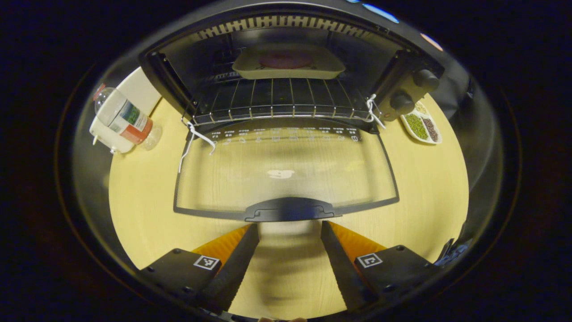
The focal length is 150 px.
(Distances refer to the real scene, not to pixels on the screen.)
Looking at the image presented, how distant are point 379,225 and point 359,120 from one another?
0.556ft

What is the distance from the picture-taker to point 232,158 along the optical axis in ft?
0.59

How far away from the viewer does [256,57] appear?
0.567 feet

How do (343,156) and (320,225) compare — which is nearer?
(320,225)

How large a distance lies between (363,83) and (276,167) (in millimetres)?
176

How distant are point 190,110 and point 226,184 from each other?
0.13 meters

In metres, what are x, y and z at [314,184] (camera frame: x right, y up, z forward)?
(0.036, -0.030, 0.172)

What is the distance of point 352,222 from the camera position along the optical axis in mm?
158

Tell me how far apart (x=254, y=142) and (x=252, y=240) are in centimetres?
13.7

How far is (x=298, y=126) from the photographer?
0.20 meters

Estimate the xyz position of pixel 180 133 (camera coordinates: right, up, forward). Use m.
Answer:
(-0.191, 0.061, 0.206)

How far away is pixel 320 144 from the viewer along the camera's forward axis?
18.8 cm

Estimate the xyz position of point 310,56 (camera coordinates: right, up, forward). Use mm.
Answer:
(42, 200, 170)

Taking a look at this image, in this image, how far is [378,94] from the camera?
13.5 centimetres

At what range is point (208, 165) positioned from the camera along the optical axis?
0.18 m

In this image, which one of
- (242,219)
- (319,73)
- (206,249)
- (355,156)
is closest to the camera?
(206,249)

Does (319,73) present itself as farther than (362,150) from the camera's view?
No

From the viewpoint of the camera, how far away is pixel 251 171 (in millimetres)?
177

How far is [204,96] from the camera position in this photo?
15.9 centimetres

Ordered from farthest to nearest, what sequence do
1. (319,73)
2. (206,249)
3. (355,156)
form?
(355,156) > (319,73) > (206,249)

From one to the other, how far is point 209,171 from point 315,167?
142 mm

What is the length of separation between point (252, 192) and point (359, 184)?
14.0cm

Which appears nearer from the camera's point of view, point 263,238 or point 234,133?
point 263,238
